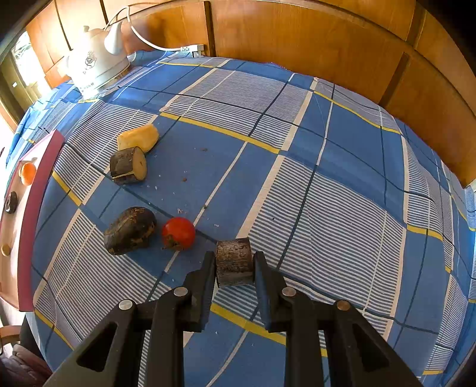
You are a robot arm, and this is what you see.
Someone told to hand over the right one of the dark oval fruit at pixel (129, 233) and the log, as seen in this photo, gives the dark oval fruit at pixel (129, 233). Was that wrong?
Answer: yes
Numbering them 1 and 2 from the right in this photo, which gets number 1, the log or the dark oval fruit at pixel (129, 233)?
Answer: the log
